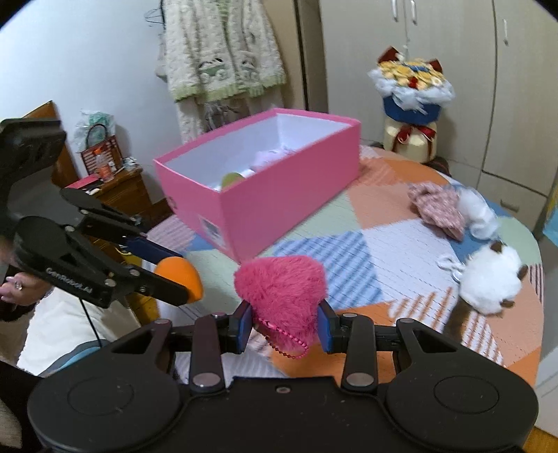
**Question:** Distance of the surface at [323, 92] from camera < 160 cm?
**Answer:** yep

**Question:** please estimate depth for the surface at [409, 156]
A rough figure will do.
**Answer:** 76 cm

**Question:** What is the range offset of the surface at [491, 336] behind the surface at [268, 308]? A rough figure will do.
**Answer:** 7 cm

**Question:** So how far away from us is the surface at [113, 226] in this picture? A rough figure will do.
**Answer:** 20 cm

